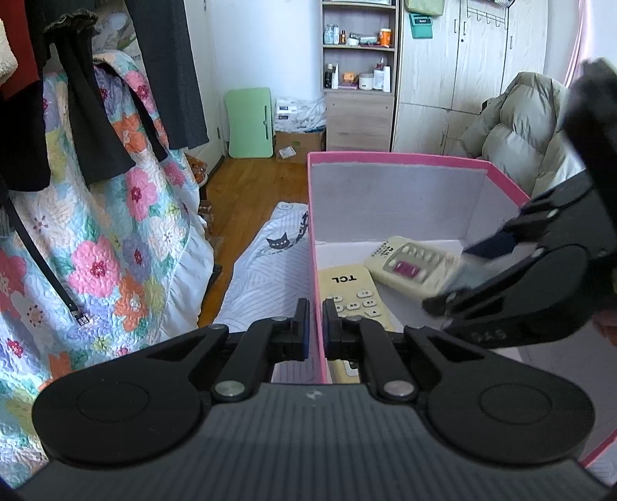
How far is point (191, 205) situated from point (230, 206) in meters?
0.647

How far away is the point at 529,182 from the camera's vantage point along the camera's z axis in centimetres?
74.0

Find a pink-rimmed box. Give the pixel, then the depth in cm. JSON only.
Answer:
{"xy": [397, 159], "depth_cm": 26.2}

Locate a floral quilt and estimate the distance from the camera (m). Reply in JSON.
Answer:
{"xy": [96, 246], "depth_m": 0.525}

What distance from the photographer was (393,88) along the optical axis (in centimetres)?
163.0

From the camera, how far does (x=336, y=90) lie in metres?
1.677

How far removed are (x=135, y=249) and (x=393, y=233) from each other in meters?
0.775

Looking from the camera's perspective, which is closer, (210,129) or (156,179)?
(156,179)

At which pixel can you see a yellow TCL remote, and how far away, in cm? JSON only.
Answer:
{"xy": [353, 287], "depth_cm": 25.1}

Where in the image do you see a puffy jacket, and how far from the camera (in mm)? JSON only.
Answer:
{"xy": [513, 131], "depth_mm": 783}

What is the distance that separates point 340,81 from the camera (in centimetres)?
173.3

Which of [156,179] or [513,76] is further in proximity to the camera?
[513,76]

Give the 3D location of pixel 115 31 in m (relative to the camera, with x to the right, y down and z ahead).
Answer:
(-0.573, -0.601, 0.520)

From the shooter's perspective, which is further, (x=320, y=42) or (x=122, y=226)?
(x=320, y=42)

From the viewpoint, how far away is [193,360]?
67 millimetres

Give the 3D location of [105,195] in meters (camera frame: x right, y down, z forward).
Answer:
(-0.569, -0.116, 0.638)

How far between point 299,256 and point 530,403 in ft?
0.884

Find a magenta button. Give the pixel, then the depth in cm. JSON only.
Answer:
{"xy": [405, 268], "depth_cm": 25.3}

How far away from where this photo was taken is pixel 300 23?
1.586 m

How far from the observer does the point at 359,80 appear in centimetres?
167.6

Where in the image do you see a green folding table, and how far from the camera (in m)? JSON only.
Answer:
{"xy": [248, 121], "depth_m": 2.101}

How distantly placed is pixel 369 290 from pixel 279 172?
6.201ft

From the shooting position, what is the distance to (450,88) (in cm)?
153.8
